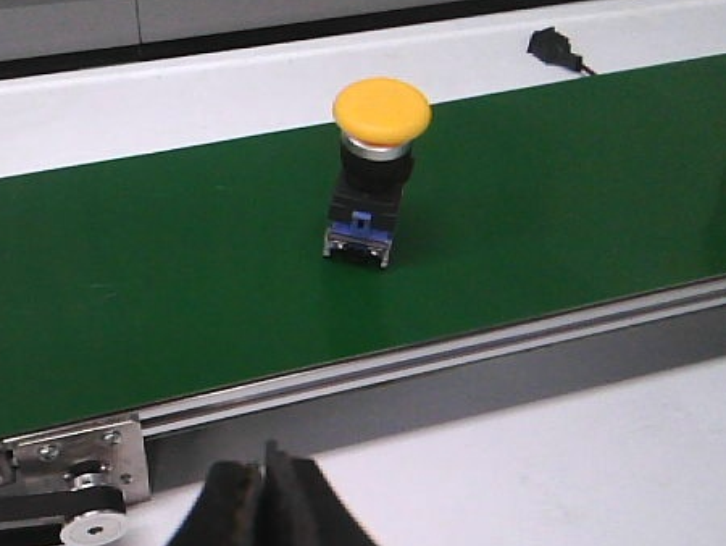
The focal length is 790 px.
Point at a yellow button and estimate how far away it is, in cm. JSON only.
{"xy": [381, 112], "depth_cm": 29.4}
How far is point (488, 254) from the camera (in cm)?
36.0
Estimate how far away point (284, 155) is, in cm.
40.3
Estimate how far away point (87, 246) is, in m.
0.365
